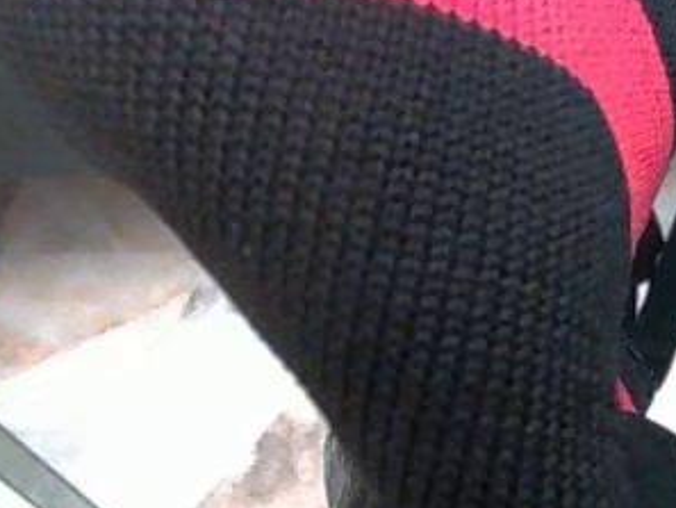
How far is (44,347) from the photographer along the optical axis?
1213 mm

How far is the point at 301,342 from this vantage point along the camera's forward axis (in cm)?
5.7

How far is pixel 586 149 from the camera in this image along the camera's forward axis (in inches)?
2.36

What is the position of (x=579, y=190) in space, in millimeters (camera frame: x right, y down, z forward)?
(15, -4, 58)

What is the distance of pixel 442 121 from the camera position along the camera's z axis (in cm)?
5.5

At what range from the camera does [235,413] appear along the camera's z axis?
1.056m

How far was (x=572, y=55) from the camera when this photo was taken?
0.201 ft

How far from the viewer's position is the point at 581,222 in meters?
0.058

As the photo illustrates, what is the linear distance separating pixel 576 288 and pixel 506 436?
1.0 cm

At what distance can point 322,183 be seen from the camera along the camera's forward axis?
54 mm

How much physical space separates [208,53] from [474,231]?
0.060ft

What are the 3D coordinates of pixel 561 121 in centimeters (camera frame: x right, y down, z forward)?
(1.4, -0.8, 5.9)

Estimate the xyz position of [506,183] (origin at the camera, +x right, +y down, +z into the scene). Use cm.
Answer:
(1.0, -0.4, 5.5)

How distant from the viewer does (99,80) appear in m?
0.058
